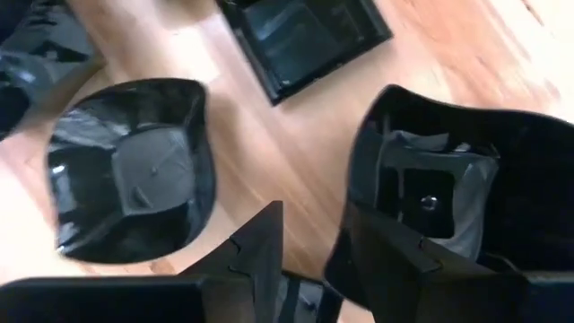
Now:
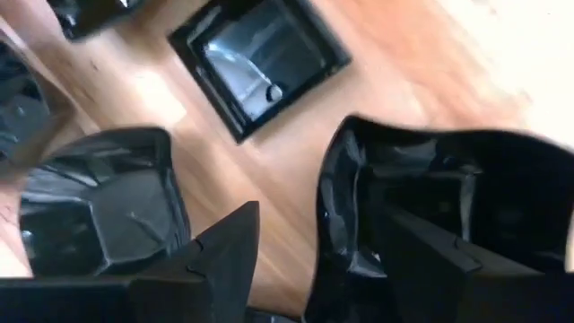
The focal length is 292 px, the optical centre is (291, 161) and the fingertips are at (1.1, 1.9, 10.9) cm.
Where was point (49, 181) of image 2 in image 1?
[81, 124]
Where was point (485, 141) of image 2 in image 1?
[514, 123]
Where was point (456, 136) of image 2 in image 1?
[484, 118]
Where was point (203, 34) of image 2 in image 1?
out of view
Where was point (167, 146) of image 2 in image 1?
[201, 102]
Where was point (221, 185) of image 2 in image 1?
[246, 148]
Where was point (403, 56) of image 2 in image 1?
[438, 40]
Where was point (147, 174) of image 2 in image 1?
[176, 129]
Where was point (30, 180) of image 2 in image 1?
[64, 121]
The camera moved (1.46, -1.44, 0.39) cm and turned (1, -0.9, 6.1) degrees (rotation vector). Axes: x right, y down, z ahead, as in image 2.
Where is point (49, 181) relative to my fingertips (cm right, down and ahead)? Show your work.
Same point in image 1: (81, 124)
Lens distortion: small
Corrected for the turn = (81, 124) rotated by (-1, 0.9, -6.1) degrees = (86, 152)
Shift in x = 86 - 49 = 37 px
Pixels from centre = 86 - 291 = -205 px
Depth = (focal length · move right - pixels from centre · move ahead) / shift = (292 · 1.46 - (-205) · 0.39) / 37 = (426.32 - (-79.95)) / 37 = 506.27 / 37 = 13.7 cm
Right of the camera ≈ -11.5 cm
Down from the camera ≈ 0.9 cm
Offset = (right, down, depth) - fingertips = (-11.5, 0.9, 13.7) - (1.1, 1.9, 10.9) = (-12.6, -1.0, 2.8) cm
Would closing now pinch that exact spot? no
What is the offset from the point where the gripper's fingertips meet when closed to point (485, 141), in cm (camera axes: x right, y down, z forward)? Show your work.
Same point in image 1: (514, 123)
Lens distortion: small
Corrected for the turn = (514, 123) rotated by (-1, 0.9, -6.1) degrees = (516, 104)
Shift in y = 104 - 141 = -37 px
Pixels from centre = 104 - 161 = -57 px
Depth = (focal length · move down - pixels from centre · move ahead) / shift = (292 · (-1.44) - (-57) · 0.39) / (-37) = (-420.48 - (-22.23)) / (-37) = -398.25 / (-37) = 10.8 cm
Right of the camera = (x - centre x) · depth / focal length = (485 - 291) · 10.8 / 292 = 7.2 cm
Down from the camera = (y - centre y) · depth / focal length = (141 - 161) · 10.8 / 292 = -0.7 cm
Offset = (right, down, depth) - fingertips = (7.2, -0.7, 10.8) - (1.1, 1.9, 10.9) = (6.1, -2.6, -0.1) cm
Would closing now pinch that exact spot? no
